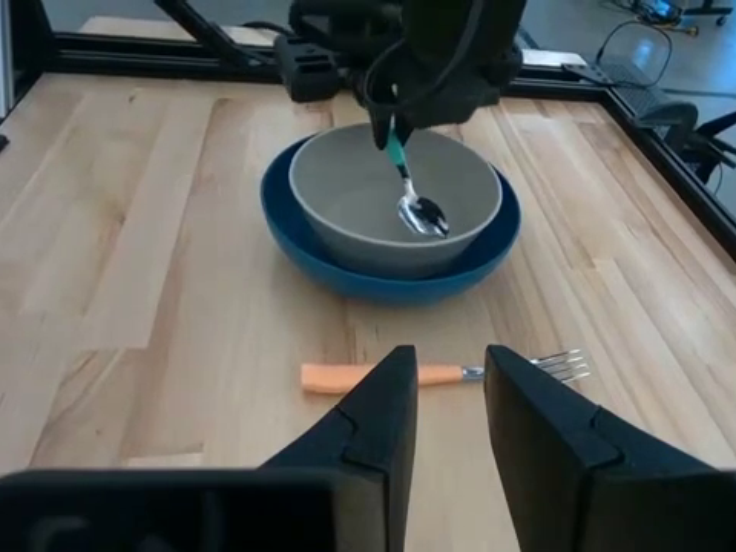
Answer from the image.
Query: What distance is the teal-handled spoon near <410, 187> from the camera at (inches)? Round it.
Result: Around 17 in.
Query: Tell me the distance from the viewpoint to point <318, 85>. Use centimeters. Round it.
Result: Around 35 cm.
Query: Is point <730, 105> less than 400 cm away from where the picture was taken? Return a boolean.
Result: True
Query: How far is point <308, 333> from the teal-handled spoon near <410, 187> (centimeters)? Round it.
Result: Around 16 cm.
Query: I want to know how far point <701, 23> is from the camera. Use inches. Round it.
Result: Around 155 in.
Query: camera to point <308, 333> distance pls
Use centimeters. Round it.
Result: Around 37 cm.
